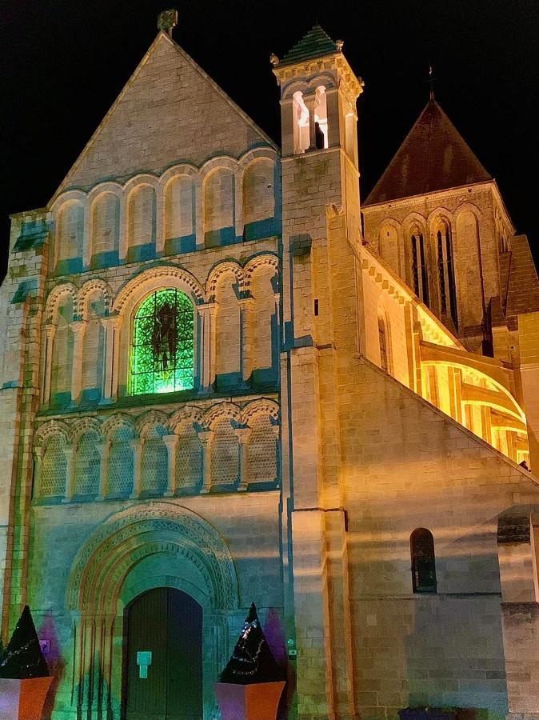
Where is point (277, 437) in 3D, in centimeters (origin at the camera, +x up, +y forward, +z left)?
(-164, 1792, -18)

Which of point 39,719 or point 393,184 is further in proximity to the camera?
point 393,184

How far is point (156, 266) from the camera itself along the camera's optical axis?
66.5ft

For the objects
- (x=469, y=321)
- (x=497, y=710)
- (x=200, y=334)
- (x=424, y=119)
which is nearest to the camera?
(x=497, y=710)

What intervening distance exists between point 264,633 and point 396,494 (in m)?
3.87

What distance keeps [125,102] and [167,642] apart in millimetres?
13514

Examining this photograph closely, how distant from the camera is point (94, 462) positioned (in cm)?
1953

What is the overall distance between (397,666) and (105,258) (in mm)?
11777

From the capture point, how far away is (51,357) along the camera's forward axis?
2086 centimetres

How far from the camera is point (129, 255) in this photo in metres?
20.9

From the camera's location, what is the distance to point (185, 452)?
1880 centimetres

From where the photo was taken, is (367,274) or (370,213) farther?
(370,213)

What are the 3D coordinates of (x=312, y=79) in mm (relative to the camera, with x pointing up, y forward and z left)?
(6593, 19891, -1006)

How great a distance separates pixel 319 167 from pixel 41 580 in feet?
37.0

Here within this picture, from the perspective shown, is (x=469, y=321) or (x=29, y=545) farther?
(x=469, y=321)

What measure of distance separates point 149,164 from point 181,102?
176cm

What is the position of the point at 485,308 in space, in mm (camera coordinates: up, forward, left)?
(2196, 36000, -9209)

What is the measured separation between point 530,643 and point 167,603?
806 cm

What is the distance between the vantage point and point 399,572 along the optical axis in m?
16.3

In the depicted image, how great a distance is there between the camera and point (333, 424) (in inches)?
683

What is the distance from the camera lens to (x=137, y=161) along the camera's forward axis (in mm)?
21453

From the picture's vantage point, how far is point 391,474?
16.8m

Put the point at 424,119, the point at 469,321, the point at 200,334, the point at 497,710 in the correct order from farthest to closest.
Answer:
the point at 424,119 → the point at 469,321 → the point at 200,334 → the point at 497,710
